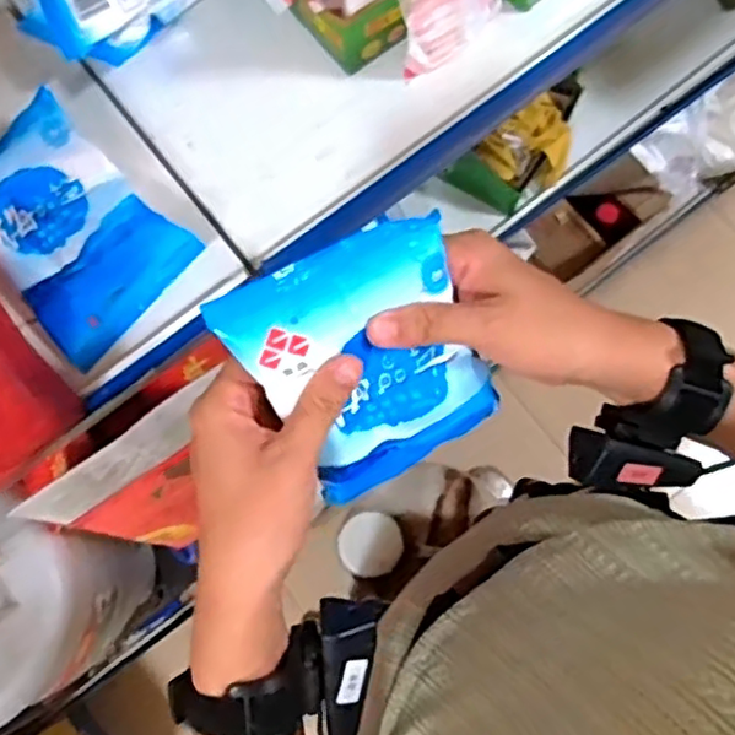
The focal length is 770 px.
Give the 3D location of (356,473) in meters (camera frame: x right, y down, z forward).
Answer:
(-0.006, 0.058, 0.420)

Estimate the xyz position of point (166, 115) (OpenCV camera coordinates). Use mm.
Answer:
(-152, -189, 577)

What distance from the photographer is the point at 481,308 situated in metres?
0.363

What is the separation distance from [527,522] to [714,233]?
4.311 ft

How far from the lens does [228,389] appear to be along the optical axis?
0.370 metres

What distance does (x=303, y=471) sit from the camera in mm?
365

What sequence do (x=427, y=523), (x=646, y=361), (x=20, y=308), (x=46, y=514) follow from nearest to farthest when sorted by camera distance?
1. (x=646, y=361)
2. (x=20, y=308)
3. (x=46, y=514)
4. (x=427, y=523)

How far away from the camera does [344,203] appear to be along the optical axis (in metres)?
0.566

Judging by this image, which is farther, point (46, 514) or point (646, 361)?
point (46, 514)

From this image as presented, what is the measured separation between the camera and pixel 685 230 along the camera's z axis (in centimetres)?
161.4

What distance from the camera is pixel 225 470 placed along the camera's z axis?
1.172 feet

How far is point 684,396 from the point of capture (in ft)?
1.271

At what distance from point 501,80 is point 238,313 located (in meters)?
0.357

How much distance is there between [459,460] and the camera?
4.961 feet

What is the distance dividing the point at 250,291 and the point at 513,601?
0.708 ft

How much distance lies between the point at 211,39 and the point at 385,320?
33.8 cm

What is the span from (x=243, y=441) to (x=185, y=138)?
309 mm

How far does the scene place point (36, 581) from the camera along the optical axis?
2.444ft

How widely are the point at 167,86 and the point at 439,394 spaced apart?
349 mm

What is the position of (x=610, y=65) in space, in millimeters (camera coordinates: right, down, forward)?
(317, -394, 1008)

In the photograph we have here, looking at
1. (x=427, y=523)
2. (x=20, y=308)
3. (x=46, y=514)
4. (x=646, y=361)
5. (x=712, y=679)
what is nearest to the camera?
(x=712, y=679)

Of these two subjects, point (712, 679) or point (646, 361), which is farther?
point (646, 361)

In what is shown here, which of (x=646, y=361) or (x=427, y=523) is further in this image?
(x=427, y=523)
